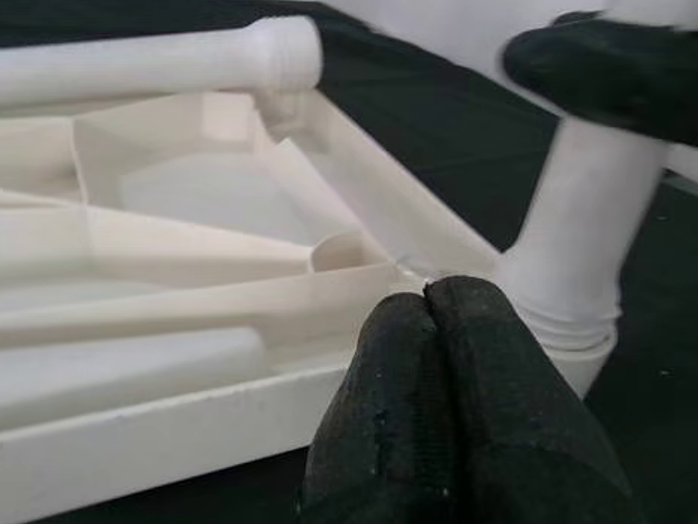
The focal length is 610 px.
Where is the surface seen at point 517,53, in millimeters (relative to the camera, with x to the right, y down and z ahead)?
(55, -68, 193)

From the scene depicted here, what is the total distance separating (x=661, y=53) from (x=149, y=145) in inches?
12.72

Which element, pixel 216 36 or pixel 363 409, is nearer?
pixel 363 409

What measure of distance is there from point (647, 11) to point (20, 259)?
0.878 feet

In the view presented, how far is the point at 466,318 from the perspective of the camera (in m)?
0.08

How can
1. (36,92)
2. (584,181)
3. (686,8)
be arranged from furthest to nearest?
1. (36,92)
2. (584,181)
3. (686,8)

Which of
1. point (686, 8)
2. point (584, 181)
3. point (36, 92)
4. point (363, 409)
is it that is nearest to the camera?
point (363, 409)

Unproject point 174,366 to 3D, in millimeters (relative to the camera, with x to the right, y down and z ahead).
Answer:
(-60, 37, 220)

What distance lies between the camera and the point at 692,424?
0.28 meters

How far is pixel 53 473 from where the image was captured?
0.19 metres

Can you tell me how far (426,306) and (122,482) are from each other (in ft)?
0.51

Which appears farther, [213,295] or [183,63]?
[183,63]

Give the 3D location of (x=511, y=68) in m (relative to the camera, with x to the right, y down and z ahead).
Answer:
(0.054, -0.064, 0.198)

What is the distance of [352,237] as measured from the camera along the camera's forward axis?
0.28 metres

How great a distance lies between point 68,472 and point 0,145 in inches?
8.89

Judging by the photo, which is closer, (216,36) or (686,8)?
(686,8)

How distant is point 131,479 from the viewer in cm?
20.4

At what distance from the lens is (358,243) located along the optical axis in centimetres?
28.6

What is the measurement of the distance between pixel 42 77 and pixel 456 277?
0.35m

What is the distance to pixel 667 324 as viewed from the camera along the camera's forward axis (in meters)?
0.34

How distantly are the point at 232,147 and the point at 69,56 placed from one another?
0.11 metres

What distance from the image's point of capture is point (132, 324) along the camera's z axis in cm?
23.3

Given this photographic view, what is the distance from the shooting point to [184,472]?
0.21m
